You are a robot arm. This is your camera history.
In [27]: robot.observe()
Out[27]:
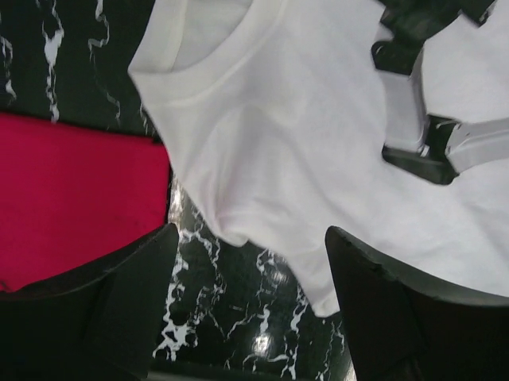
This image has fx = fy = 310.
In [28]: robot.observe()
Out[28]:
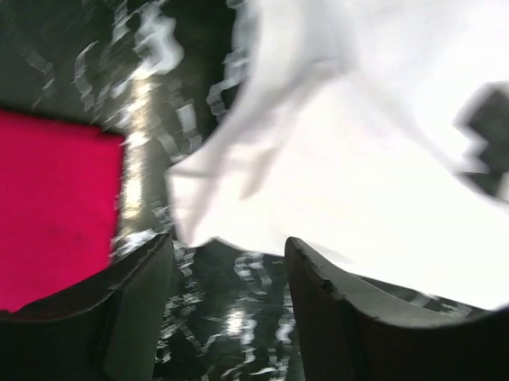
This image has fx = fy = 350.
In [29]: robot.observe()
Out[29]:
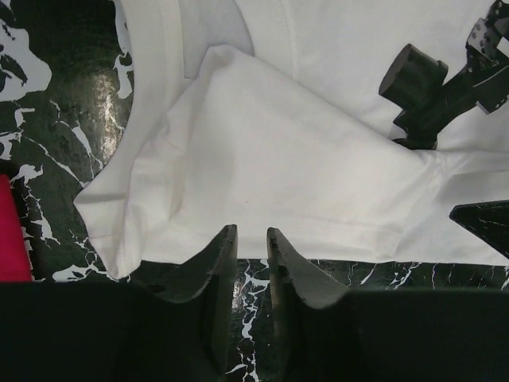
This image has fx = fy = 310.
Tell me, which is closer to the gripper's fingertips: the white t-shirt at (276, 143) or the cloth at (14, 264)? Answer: The white t-shirt.
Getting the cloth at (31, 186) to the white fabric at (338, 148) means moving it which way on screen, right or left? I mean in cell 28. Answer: Right.
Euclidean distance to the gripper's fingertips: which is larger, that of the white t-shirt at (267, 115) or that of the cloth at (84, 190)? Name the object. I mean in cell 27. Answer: The cloth.
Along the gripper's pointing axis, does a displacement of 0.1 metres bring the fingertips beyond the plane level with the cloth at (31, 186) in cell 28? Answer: Yes.
